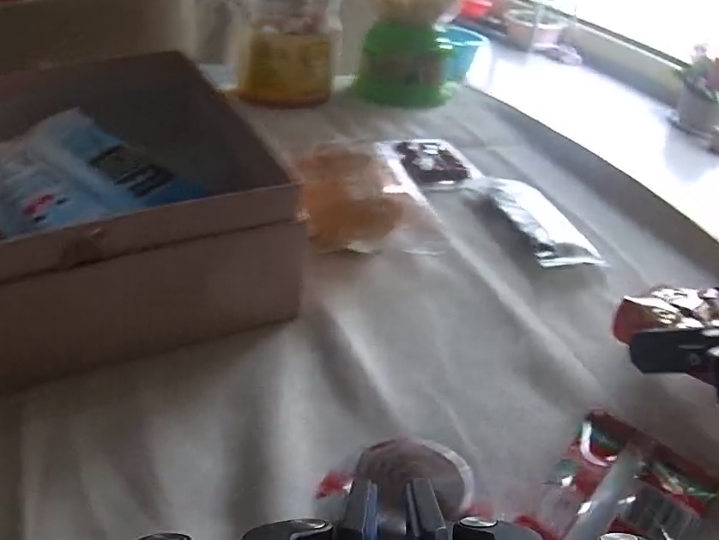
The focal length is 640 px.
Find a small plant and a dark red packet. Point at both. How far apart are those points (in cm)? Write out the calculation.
Small plant: pixel (710, 94), depth ~ 230.3 cm
Dark red packet: pixel (431, 158), depth ~ 43.5 cm
Gap across the image ~ 160.5 cm
Depth gap = 230.3 - 43.5 = 186.8 cm
Distance = sqrt(gap across the image**2 + depth gap**2) = sqrt(160.5**2 + 186.8**2) = 246.3 cm
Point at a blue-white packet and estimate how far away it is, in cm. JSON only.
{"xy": [78, 168], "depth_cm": 28.3}
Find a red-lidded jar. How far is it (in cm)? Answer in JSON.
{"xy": [289, 21], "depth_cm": 45.5}
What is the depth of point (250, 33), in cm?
46.0
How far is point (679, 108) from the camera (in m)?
2.447
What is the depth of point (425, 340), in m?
0.286
